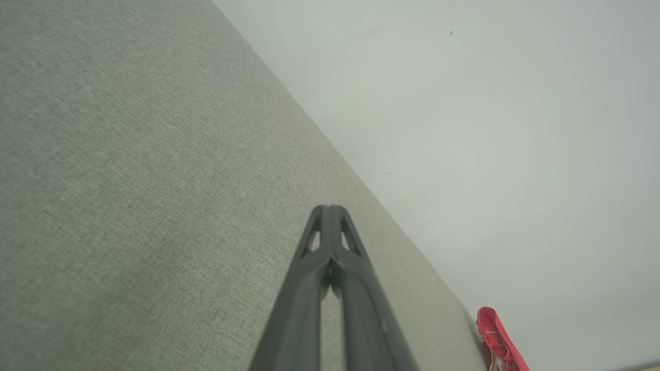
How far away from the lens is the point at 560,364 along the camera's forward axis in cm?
105.4

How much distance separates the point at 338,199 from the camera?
0.348 m

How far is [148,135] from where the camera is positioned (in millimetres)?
180

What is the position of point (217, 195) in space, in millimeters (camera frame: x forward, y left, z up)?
(201, 80, -7)

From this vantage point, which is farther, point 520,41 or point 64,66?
point 520,41

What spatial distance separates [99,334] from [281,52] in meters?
0.569

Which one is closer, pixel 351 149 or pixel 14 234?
pixel 14 234

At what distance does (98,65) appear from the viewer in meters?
0.178

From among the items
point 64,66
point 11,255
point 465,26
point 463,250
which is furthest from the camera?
point 463,250

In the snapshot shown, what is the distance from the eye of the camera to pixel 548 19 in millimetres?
520

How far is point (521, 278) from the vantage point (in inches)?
33.06

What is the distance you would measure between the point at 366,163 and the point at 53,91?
591mm

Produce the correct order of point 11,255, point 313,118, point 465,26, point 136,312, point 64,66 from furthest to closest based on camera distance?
point 313,118
point 465,26
point 64,66
point 136,312
point 11,255

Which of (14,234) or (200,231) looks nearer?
(14,234)

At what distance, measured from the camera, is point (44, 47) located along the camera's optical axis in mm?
155

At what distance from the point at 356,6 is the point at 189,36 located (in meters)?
0.359

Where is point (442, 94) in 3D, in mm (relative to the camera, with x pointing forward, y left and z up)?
(597, -229, 185)

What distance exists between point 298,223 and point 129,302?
0.147 m

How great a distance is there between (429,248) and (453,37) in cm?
52.3

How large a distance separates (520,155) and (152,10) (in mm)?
715

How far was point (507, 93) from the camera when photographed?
58.9 cm

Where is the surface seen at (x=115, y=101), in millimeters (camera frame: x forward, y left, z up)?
(174, 136, 54)

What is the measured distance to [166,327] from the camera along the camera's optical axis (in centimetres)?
13.6
